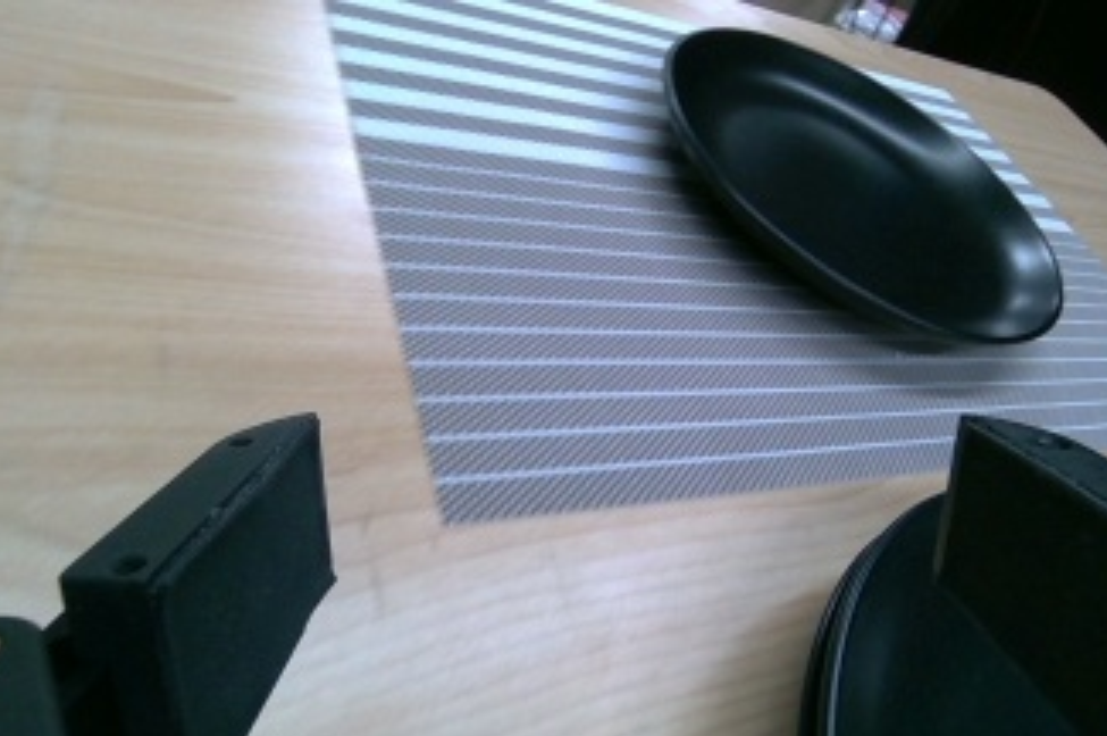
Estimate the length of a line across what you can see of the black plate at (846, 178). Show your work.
Actual span ~ 20.5 cm
Opposite edges: (671, 50), (1044, 330)
Apparent span = sqrt((1044 - 671)**2 + (330 - 50)**2) = 466 px
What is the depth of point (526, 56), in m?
0.335
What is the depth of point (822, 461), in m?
0.251
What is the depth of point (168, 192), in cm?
21.3
